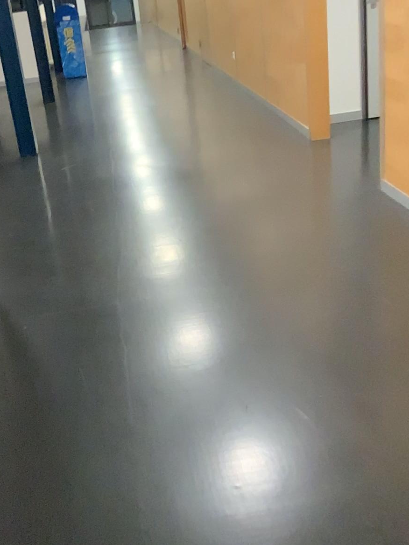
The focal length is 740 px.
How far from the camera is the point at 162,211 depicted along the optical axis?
4537mm

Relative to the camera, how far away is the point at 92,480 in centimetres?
221

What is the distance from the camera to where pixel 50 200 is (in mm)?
4877

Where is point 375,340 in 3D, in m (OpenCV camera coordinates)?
(0.65, 0.26, 2.86)

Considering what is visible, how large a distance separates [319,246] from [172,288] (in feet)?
2.74

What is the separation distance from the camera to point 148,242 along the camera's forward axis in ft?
13.3

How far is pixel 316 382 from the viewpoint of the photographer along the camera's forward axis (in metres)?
2.62

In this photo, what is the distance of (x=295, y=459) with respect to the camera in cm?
222

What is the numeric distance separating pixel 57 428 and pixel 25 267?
1568mm

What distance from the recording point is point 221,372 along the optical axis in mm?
2731

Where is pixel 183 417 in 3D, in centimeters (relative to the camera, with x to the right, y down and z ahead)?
(-7, 48, 248)

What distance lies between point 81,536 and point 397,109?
3063 millimetres

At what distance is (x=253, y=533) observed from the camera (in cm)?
196

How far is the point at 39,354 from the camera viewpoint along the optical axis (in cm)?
297

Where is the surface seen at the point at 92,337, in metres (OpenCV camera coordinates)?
(-0.47, 0.27, 3.08)
